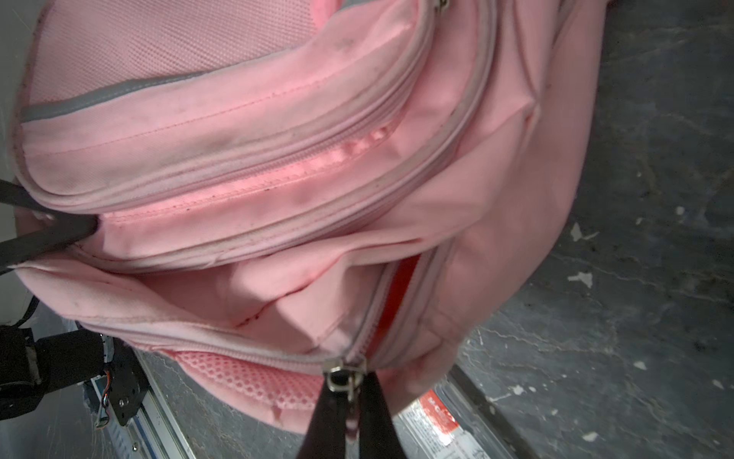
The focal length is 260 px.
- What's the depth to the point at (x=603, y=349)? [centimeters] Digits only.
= 14.1
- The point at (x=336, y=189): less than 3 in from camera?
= no
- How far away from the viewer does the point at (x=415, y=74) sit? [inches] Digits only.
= 3.6
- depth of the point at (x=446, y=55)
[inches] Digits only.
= 3.6
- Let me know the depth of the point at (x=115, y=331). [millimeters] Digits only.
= 113
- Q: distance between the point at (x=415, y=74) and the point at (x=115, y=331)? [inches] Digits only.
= 6.3
